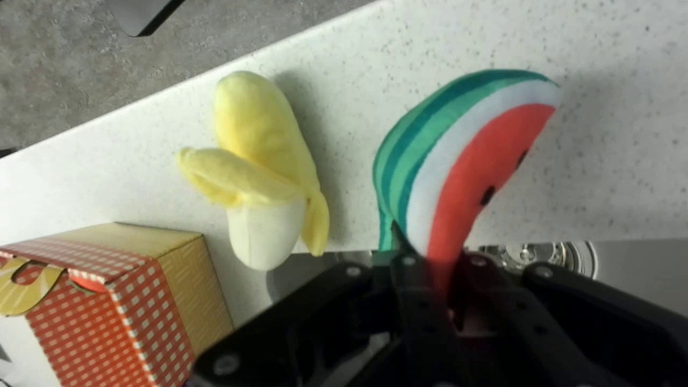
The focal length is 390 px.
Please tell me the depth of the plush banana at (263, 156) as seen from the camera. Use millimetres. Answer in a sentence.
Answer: In this image, the depth of the plush banana at (263, 156) is roughly 224 millimetres.
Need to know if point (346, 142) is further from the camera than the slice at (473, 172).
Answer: yes
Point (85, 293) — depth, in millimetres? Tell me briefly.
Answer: Point (85, 293) has a depth from the camera of 410 millimetres.
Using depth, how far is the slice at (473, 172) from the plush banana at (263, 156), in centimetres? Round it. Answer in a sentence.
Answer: The direct distance between the slice at (473, 172) and the plush banana at (263, 156) works out to 13 centimetres.
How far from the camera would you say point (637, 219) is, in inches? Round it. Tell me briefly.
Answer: The distance between the lens and point (637, 219) is 7 inches.
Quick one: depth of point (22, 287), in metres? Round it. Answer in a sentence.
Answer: Seen from the camera, point (22, 287) lies at a depth of 0.29 metres.
